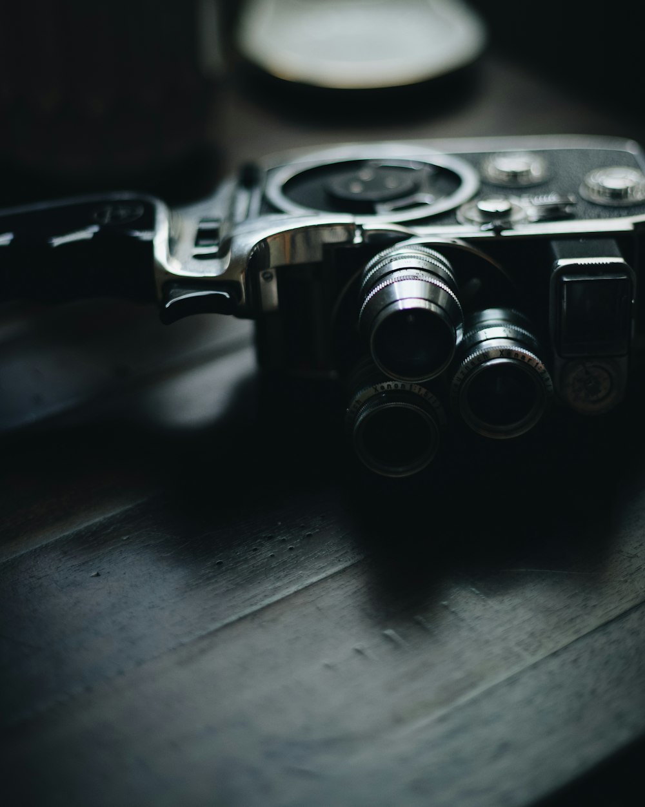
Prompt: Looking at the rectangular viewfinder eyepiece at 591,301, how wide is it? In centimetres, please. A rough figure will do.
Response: 2 cm.

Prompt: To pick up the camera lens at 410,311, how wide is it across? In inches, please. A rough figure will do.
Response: 1 in.

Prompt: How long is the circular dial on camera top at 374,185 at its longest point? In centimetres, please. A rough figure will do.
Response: 6 cm.

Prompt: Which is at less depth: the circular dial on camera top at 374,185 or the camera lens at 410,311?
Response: The camera lens.

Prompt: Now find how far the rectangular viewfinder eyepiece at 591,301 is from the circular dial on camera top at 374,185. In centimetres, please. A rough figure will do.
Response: 8 cm.

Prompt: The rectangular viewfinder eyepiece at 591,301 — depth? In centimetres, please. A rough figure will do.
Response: 38 cm.

